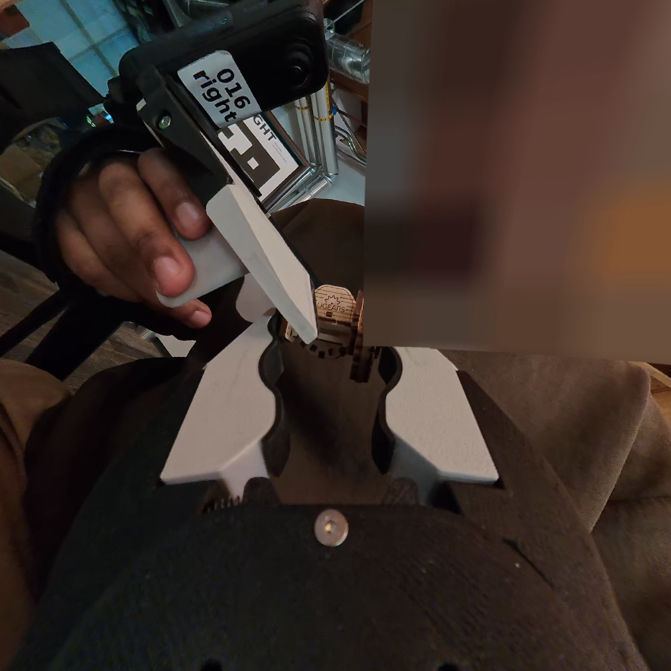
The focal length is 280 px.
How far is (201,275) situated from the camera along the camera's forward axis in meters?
0.117

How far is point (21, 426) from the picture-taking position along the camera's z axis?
0.656ft

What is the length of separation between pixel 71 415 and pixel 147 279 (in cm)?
14.1

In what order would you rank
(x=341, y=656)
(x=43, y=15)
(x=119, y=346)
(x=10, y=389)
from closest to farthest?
(x=341, y=656), (x=10, y=389), (x=119, y=346), (x=43, y=15)

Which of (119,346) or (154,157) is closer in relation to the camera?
(154,157)

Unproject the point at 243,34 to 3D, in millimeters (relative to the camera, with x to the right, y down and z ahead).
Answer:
(-45, -148, 139)

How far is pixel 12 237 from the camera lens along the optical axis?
21.8cm

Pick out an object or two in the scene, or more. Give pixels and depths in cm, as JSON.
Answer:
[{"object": "model", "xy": [336, 308], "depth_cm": 12.7}]

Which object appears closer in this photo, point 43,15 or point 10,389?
point 10,389

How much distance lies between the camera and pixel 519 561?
46 millimetres

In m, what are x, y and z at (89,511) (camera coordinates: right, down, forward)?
(-0.049, 0.035, 0.056)

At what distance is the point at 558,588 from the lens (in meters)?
0.046

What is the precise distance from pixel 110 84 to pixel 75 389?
1522mm

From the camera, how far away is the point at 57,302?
0.512 metres

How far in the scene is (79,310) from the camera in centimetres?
29.3

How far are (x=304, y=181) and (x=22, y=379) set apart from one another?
3.585 metres

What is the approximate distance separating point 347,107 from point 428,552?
3.916 metres

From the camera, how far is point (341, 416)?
7.58 inches
